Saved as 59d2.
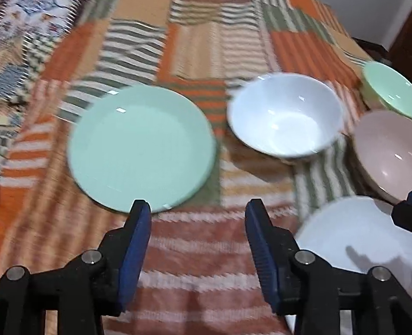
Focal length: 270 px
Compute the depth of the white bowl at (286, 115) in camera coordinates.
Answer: Approx. 36cm.
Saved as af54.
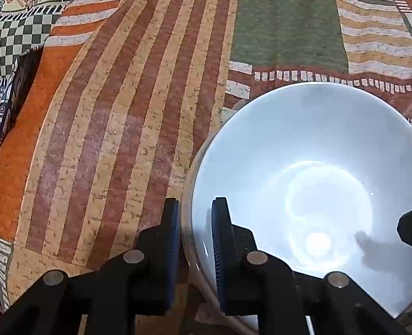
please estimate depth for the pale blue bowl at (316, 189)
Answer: Approx. 16cm.
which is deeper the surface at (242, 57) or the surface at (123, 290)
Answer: The surface at (242, 57).
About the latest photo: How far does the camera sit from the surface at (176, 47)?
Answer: Approx. 21cm.
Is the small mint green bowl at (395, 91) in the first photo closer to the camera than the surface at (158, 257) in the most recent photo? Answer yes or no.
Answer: No.
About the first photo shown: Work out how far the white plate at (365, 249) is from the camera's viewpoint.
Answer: Approx. 26cm.
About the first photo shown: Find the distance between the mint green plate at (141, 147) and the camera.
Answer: Approx. 33cm.
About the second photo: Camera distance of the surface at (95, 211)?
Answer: Approx. 15cm.
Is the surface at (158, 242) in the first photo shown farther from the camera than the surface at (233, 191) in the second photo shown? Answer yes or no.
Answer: Yes.
